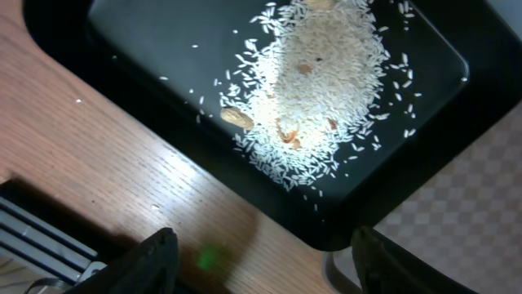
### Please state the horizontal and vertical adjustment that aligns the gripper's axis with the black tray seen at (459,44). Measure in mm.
right by 138, up by 56

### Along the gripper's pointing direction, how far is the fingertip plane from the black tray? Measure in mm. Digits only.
126

